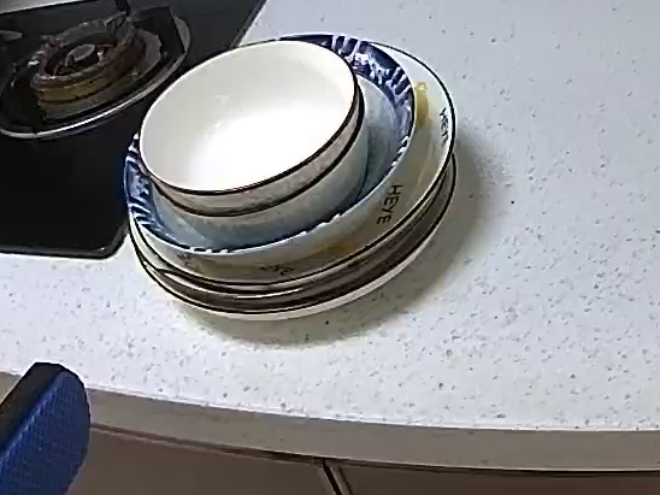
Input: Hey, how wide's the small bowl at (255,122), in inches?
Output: I'd say 4.3 in.
